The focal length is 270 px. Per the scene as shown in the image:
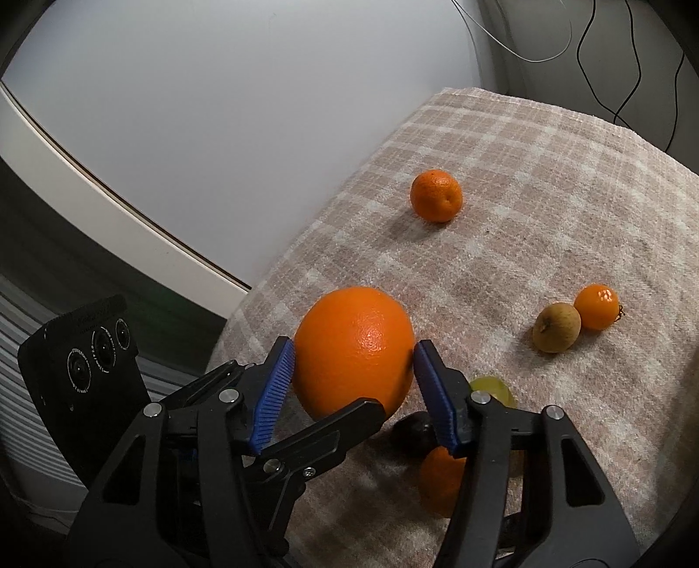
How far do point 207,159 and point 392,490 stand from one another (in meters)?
0.27

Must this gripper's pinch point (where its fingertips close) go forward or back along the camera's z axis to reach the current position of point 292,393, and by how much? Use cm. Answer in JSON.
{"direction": "forward", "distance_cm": 4.5}

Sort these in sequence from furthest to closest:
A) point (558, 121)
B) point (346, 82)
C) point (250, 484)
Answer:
point (346, 82), point (558, 121), point (250, 484)

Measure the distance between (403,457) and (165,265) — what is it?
0.24 m

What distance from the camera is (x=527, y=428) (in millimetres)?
60

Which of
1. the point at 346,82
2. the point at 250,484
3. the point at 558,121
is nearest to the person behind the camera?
the point at 250,484

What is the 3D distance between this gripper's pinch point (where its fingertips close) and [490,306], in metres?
0.08

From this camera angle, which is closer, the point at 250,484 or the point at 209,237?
the point at 250,484

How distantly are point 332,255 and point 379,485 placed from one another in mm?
174

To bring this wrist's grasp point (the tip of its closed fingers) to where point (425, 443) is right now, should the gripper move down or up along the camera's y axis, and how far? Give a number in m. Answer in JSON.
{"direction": "down", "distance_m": 0.045}

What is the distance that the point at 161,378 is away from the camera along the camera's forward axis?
0.37m

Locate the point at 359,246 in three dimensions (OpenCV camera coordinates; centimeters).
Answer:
(0.6, -2.3, 21.1)

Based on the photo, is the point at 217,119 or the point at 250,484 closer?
the point at 250,484

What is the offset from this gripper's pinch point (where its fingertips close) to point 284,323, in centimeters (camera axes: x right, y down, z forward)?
(-5.5, 0.2, 8.2)

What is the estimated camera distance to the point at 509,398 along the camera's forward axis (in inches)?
3.86

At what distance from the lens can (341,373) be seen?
10.7 centimetres

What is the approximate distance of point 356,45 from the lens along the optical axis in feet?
0.69

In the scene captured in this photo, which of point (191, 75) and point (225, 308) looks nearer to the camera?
point (191, 75)

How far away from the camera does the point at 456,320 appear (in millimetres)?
148

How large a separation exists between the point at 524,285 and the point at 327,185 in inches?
8.61

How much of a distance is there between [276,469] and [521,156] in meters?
0.26

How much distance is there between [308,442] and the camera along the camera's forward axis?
85 mm

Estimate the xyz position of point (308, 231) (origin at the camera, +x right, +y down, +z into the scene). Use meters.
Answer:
(-0.042, -0.044, 0.262)

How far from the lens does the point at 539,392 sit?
0.345ft

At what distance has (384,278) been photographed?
0.609ft

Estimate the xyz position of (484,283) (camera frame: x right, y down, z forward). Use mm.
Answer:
(80, 5, 149)

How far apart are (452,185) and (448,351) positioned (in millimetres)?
108
